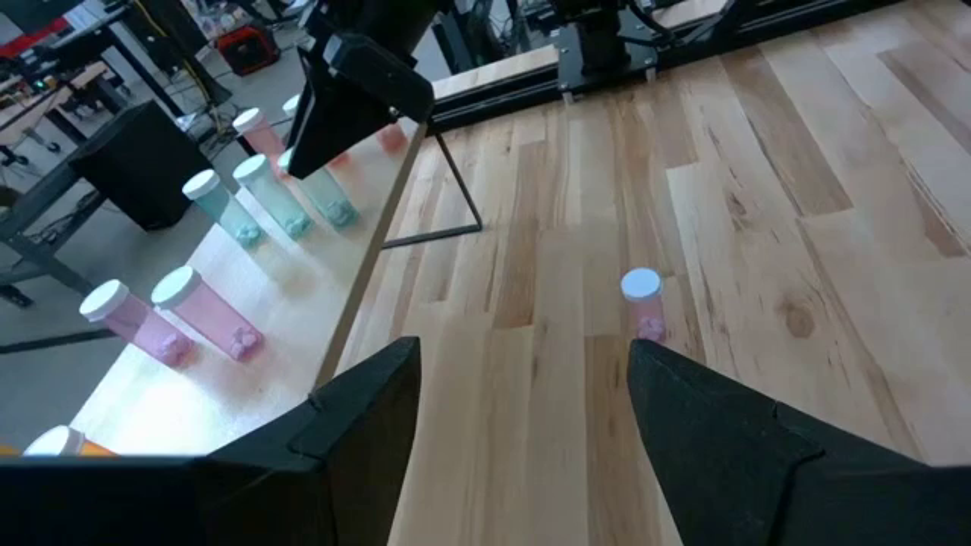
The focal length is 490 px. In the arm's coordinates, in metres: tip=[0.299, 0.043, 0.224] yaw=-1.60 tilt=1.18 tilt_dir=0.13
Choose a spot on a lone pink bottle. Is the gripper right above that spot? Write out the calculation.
Lone pink bottle: at (644, 301)
Spot straight below the gripper: below the picture
Error right in the picture: about 0.033 m
Error up in the picture: about 0.168 m
Picture right, in the arm's axes = (cos(yaw), sin(yaw)) = (cos(-1.60), sin(-1.60)) = (-0.029, -1.000)
Picture up, in the arm's axes = (-sin(yaw), cos(yaw)) = (1.000, -0.029)
Move = error right * picture right + error up * picture up = 0.033 * (-0.029, -1.000) + 0.168 * (1.000, -0.029) = (0.167, -0.038) m
New position = tip + move = (0.299, 0.043) + (0.167, -0.038) = (0.466, 0.005) m
Distance to move = sqrt(0.167^2 + (-0.038)^2) = 0.171 m
Lined up (within 0.02 m)? 0.171 >= 0.02, so no
